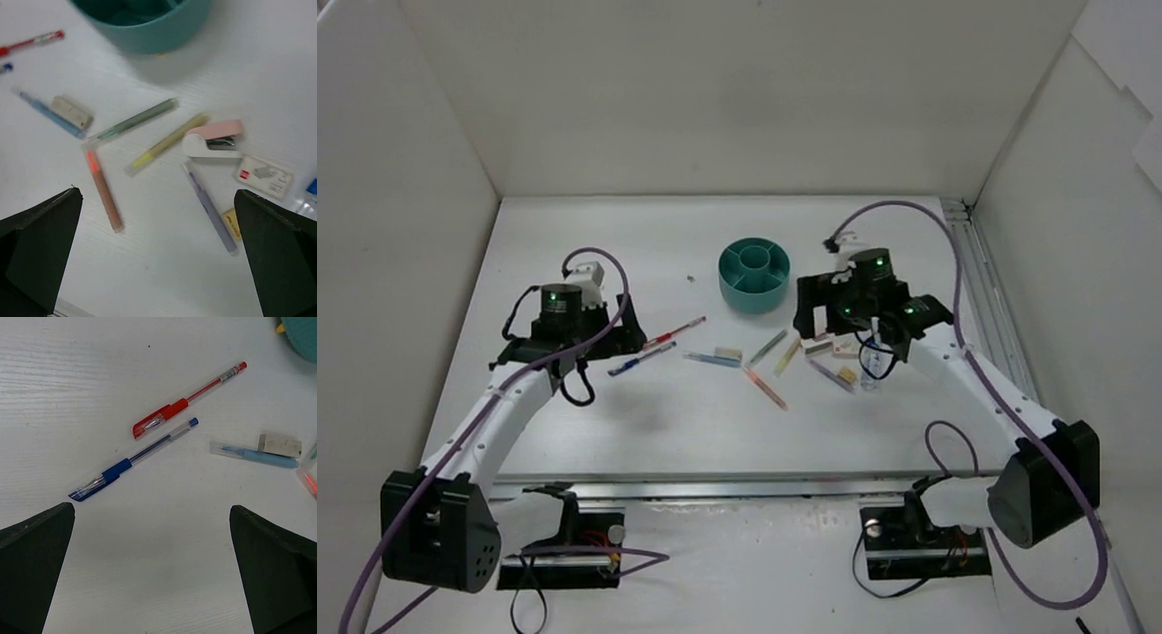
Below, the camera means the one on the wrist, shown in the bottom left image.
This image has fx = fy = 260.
**Question:** Distance of the beige eraser block at (280, 443) from camera < 160 millimetres?
**Answer:** nope

**Question:** distance from camera to the pale blue pen at (255, 456)? Reply in plain English.
**Answer:** The distance from the camera to the pale blue pen at (255, 456) is 291 millimetres.

**Question:** depth of point (234, 611)
Reply in plain English.
**Answer:** The distance from the camera to point (234, 611) is 310 millimetres.

**Question:** depth of point (284, 512)
Reply in plain English.
**Answer:** The distance between the lens and point (284, 512) is 319 millimetres.

**Question:** Who's farther from the camera here, the red pen at (189, 399) or point (276, 603)? Reply in plain English.
**Answer:** Between the red pen at (189, 399) and point (276, 603), the one lying at greater depth is the red pen at (189, 399).

